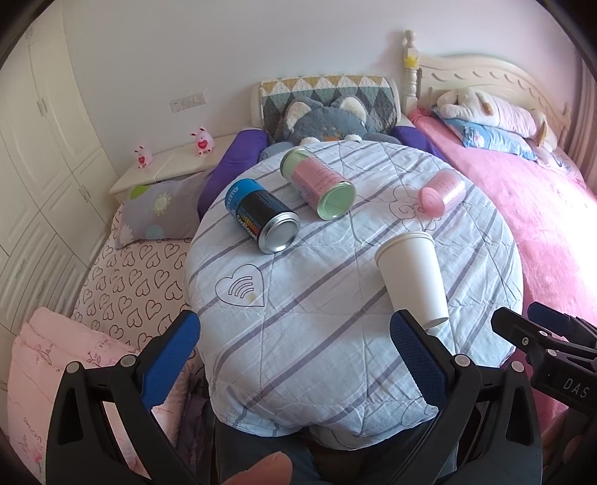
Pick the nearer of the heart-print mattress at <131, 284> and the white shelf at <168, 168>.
the heart-print mattress
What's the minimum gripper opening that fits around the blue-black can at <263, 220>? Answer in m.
0.06 meters
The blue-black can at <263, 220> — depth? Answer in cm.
28 centimeters
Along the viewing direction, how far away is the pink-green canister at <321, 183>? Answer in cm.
31 centimeters
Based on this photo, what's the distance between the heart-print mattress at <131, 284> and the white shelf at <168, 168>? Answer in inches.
28 inches
